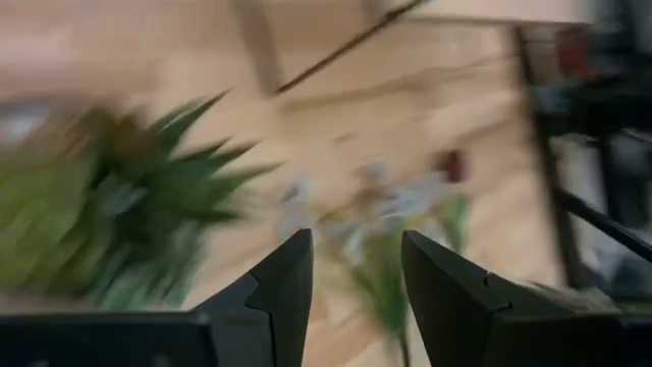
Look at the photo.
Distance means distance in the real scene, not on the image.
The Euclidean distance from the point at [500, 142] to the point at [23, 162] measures 0.594 metres.
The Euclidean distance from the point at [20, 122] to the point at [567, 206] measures 0.820 metres.
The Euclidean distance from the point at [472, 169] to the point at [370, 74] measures 0.226 metres.
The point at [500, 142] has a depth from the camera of 0.552 metres.
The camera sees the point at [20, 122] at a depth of 0.200 metres.
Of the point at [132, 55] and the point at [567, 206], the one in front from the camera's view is the point at [132, 55].
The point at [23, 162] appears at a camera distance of 0.193 metres.
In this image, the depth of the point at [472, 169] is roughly 0.494 metres.
